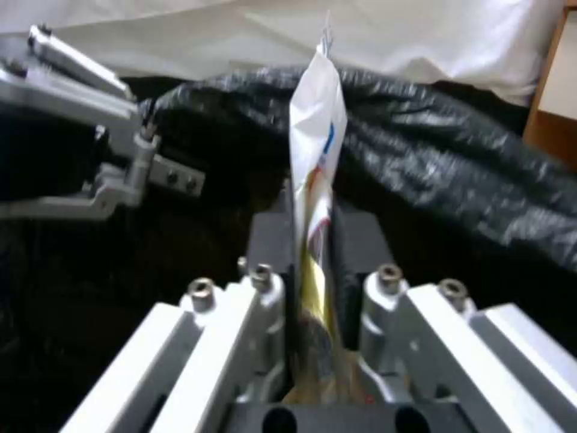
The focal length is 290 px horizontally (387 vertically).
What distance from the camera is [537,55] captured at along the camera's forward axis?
0.557 meters

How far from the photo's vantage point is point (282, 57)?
0.445 meters

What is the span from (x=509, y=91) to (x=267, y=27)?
19.62 inches

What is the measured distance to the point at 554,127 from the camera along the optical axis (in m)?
0.602

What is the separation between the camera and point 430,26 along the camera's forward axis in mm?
494

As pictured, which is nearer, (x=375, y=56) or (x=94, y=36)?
(x=94, y=36)

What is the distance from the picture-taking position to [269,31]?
42.5 centimetres

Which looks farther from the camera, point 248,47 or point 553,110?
point 553,110

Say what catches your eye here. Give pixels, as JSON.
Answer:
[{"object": "white wrapper", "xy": [317, 150]}]

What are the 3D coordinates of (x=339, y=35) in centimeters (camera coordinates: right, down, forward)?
(7.8, -21.0, 45.5)

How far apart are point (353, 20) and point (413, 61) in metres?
0.127

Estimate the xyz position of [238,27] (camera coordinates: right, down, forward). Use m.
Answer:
(-0.070, -0.198, 0.411)

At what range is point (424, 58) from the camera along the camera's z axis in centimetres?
50.4

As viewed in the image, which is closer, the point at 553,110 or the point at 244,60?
the point at 244,60

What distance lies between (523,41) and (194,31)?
578mm

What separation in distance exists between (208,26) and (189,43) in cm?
3.2

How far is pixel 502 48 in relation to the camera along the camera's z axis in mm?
529

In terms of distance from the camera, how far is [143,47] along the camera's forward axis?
0.387 m
